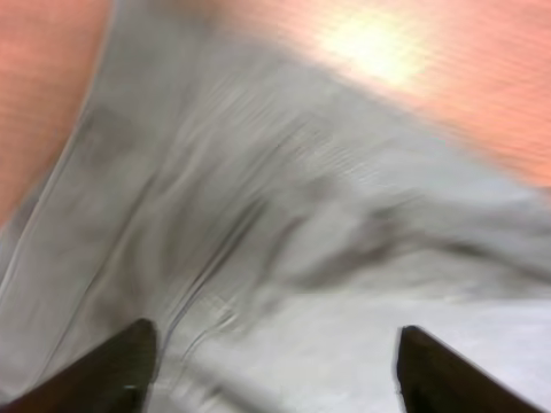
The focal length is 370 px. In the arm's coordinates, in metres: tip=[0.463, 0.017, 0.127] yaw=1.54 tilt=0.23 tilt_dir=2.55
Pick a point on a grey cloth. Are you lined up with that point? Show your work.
Grey cloth: at (258, 212)
Where the gripper would land: (250, 206)
Error right in the image ~ 0.006 m
Error up in the image ~ -0.005 m
Image right, in the arm's axes = (cos(yaw), sin(yaw)) = (cos(1.54), sin(1.54)) = (0.031, 1.000)
Image up, in the arm's axes = (-sin(yaw), cos(yaw)) = (-1.000, 0.031)
Move = error right * image right + error up * image up = 0.006 * (0.031, 1.000) + (-0.005) * (-1.000, 0.031) = (0.005, 0.006) m
Goal = tip + move = (0.463, 0.017) + (0.005, 0.006) = (0.468, 0.023) m
Length of the move = sqrt(0.005**2 + 0.006**2) = 0.008 m
Lined up (within 0.02 m)? 0.008 < 0.02, so yes
